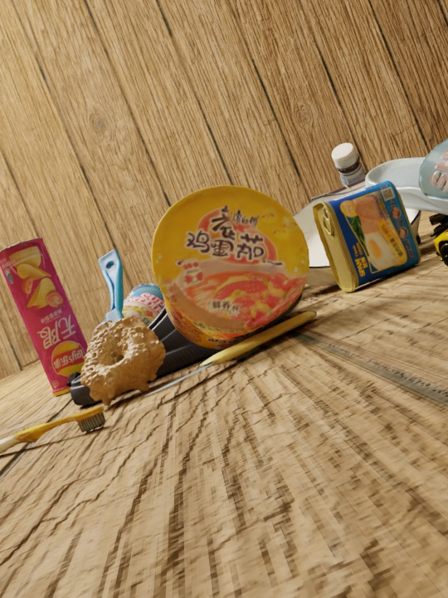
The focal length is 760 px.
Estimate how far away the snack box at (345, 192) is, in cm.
110.6
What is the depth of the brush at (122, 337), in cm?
77.0
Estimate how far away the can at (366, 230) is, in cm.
82.1
